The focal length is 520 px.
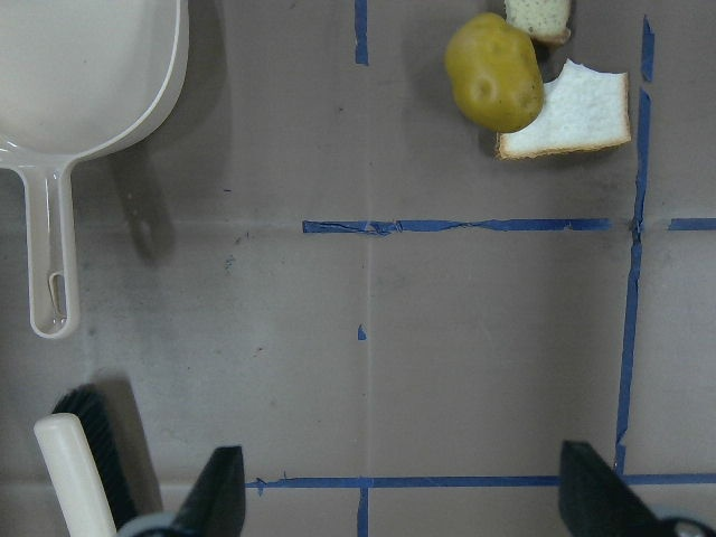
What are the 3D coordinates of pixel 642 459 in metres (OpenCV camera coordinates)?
(0.262, 0.177, 0.480)

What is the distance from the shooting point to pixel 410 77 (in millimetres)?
432

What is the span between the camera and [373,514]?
0.49 meters

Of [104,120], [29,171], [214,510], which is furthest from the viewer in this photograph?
[104,120]

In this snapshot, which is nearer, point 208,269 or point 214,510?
point 214,510

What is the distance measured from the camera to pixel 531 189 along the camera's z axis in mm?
445

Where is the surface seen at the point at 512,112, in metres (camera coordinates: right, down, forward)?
(0.114, -0.117, 0.389)

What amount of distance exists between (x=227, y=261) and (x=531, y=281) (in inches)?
10.51

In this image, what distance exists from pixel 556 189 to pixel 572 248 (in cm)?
5.3

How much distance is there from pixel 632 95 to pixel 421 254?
0.22 m

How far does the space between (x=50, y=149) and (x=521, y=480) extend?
512mm

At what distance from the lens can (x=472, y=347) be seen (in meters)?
0.47

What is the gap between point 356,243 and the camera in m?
0.45

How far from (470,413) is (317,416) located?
0.14 metres

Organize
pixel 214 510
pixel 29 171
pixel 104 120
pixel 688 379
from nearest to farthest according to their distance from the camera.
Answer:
pixel 214 510 < pixel 29 171 < pixel 104 120 < pixel 688 379

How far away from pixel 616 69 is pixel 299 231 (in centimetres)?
29.8

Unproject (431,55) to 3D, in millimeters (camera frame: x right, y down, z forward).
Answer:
(59, -176, 430)

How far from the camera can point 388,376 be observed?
469 millimetres

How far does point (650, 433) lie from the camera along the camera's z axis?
1.564 ft

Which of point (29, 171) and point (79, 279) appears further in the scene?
point (79, 279)

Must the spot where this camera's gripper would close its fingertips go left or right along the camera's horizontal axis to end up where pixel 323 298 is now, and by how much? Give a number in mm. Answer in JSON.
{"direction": "left", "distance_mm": 44}

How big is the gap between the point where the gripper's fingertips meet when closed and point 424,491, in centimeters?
36.2

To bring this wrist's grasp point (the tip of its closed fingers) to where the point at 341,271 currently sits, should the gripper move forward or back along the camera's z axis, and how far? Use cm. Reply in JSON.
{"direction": "forward", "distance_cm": 29.5}

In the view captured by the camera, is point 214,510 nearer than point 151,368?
Yes

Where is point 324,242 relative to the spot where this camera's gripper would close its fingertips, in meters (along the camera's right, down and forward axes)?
(-0.042, -0.081, 0.292)

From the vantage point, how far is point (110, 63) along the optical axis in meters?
0.43

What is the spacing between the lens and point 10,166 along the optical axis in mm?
379
